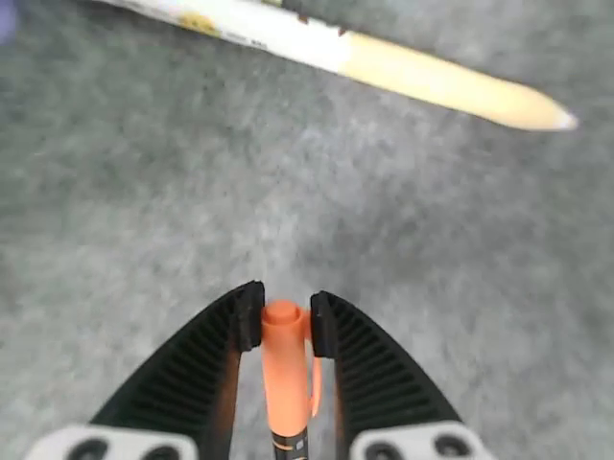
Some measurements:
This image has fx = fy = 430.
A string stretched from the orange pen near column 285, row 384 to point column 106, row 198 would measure 3 inches.
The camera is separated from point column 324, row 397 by 6 inches.
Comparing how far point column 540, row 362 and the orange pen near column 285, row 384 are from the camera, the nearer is the orange pen near column 285, row 384.
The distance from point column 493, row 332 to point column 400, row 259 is 2 inches.
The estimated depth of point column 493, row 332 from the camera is 6 inches.
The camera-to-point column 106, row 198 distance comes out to 5 inches.
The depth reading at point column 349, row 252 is 5 inches.
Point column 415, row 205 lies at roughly 5 inches from the camera.
